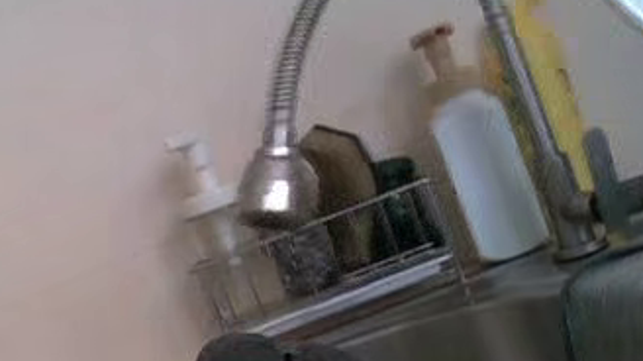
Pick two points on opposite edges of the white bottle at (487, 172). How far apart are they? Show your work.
Physical size ≈ 17.9 cm
Edge pixels: (433, 30), (519, 254)
Size in the image = √((519 - 433)² + (254 - 30)²) = 240 px
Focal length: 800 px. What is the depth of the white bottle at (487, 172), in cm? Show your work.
Depth = focal length × physical size / size in the image = 800 × 17.9 / 240 = 59.7 cm
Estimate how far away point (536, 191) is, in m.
0.583
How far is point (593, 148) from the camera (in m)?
0.494
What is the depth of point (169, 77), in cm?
65.6
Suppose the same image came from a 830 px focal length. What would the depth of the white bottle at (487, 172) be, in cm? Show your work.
Depth = focal length × physical size / size in the image = 830 × 17.9 / 240 = 61.9 cm
